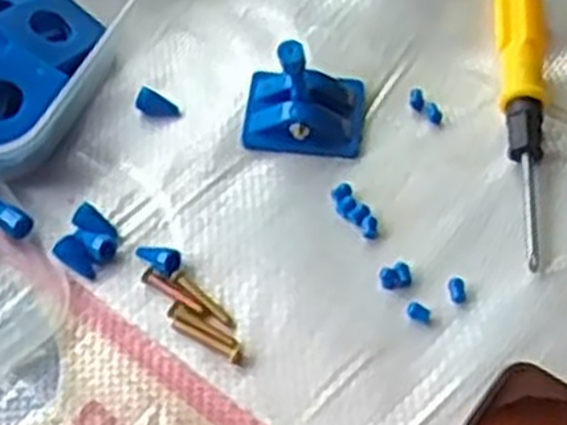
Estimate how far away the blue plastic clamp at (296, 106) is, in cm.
39.7
